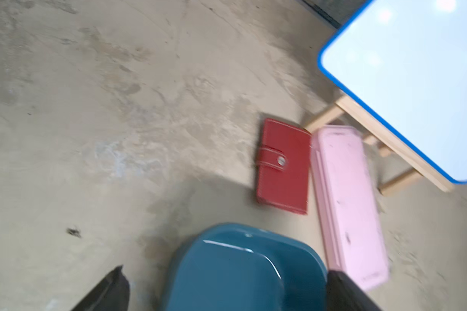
Prompt: Which way should I jog the tool to line it up with the pink case @ column 344, row 188, left or right? Tell me briefly.
Response: My answer: right.

Prompt: Still short of the pink case @ column 344, row 188 after the jaws advance 50 cm straight ahead? Answer yes or no.
Response: No.

